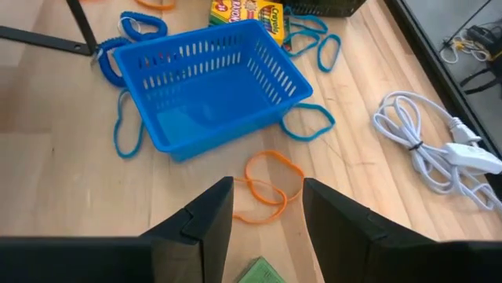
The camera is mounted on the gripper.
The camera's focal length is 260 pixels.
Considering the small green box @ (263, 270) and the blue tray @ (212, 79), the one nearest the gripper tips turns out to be the small green box.
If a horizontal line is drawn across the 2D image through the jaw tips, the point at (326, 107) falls above it.
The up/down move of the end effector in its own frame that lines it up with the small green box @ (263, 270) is 9.9 cm down.
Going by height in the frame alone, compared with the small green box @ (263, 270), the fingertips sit higher.
